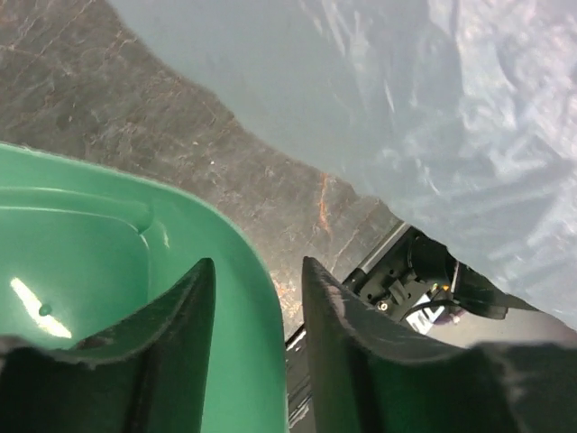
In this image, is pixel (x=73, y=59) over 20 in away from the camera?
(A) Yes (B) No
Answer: B
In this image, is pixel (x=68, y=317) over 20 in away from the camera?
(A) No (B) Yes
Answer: A
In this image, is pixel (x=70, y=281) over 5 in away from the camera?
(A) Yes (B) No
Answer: A
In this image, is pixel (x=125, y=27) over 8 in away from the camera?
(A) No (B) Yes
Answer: B
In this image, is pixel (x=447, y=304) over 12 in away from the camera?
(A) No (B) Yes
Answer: B
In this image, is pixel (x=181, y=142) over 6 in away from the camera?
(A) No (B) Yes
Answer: B
